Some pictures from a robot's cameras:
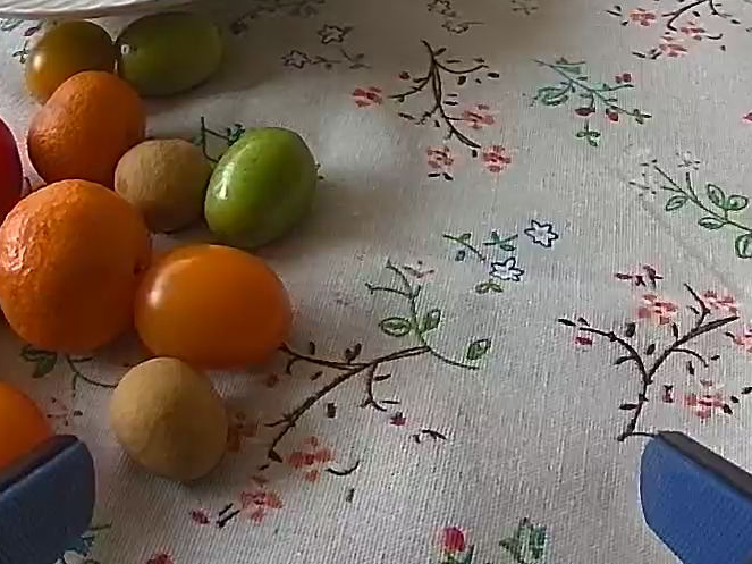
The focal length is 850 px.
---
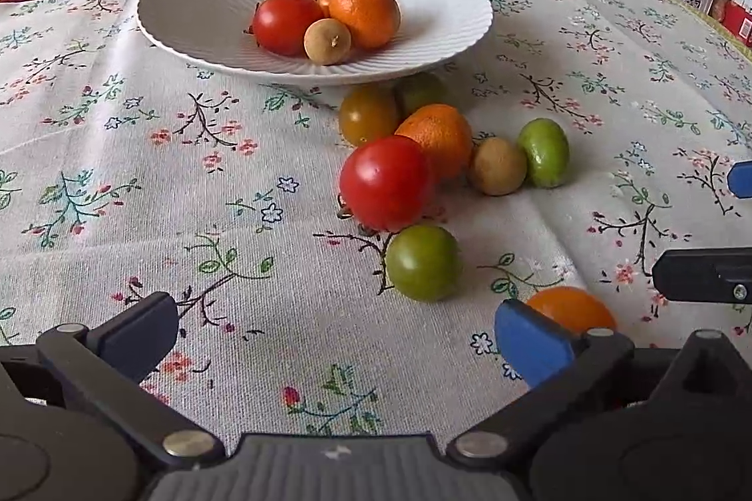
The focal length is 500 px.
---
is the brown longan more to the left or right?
Right
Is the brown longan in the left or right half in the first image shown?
Left
